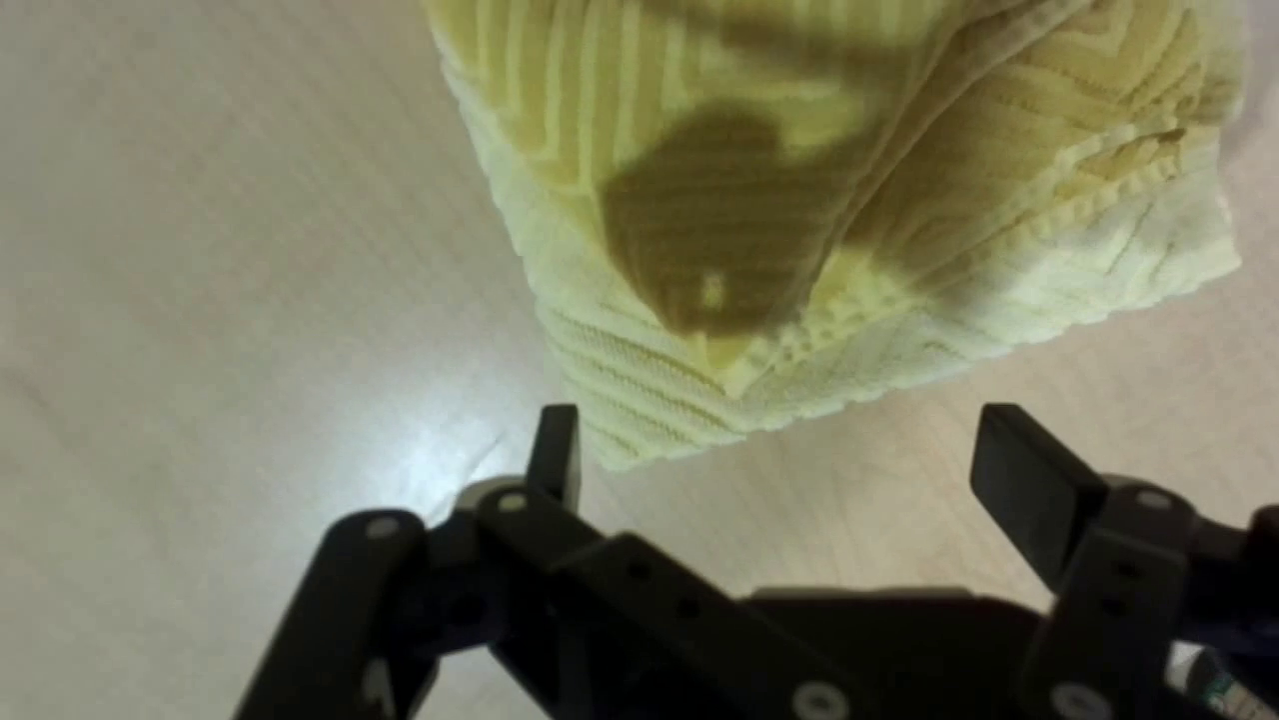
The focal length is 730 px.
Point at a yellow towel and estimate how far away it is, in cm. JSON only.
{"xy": [832, 191], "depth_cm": 17.6}
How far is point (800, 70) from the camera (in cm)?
17.0
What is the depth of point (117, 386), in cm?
25.5
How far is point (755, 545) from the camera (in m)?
0.264
